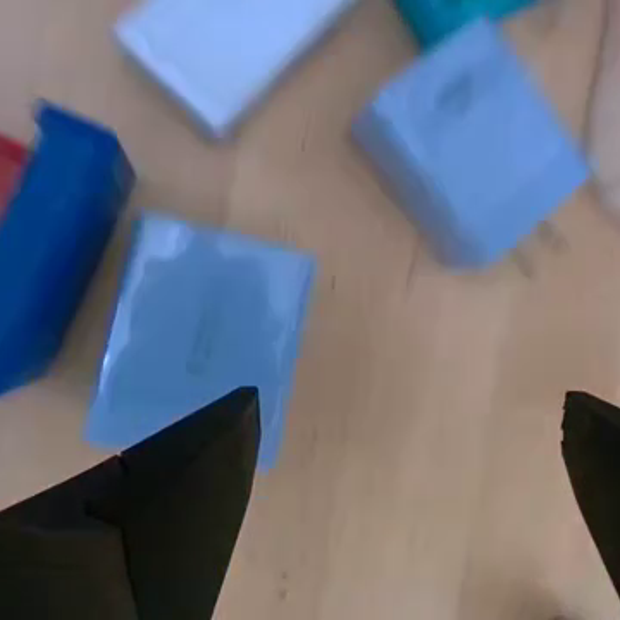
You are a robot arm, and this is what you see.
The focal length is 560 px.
Which side of the light-blue cube at (471, 147) needs a block so the flat light-blue rectangle at (200, 336) can't slide sideways into it, left or right, from the camera's view? Answer: left
Would the light-blue cube at (471, 147) have a bigger row number than the flat light-blue rectangle at (200, 336) in an image array where row 0 is the top? Answer: no
If the light-blue cube at (471, 147) tows the flat light-blue rectangle at (200, 336) behind it, which way is the pair heading in the image, left or right? Answer: right
